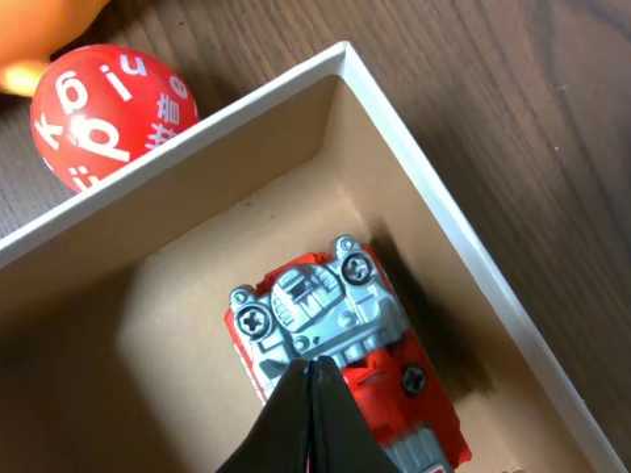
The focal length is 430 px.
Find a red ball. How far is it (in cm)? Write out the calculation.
Location: (112, 100)
Endpoints: (35, 145), (167, 67)
Span in pixels = √((167 − 35)² + (145 − 67)²) = 153 px
Physical span ≈ 5.7 cm
Depth = focal length × physical span ÷ span in pixels = 430 × 5.7 ÷ 153 = 16.0 cm
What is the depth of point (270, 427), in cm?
6.7
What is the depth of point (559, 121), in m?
0.218
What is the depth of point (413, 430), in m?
0.137
